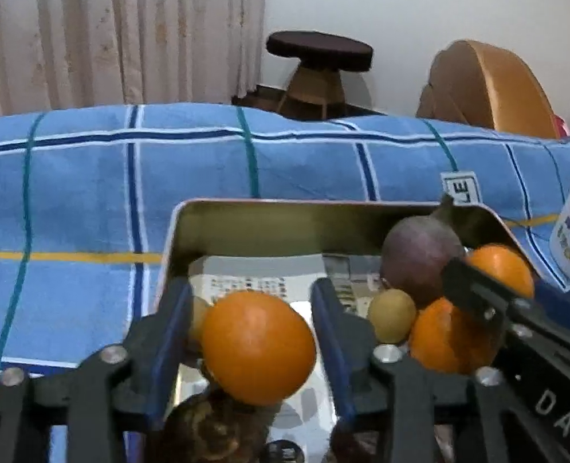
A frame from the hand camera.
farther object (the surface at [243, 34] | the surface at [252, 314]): the surface at [243, 34]
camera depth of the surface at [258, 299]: 9.8 cm
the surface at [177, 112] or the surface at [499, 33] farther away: the surface at [499, 33]
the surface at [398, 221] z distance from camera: 20.7 cm
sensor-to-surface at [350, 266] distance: 21.6 cm
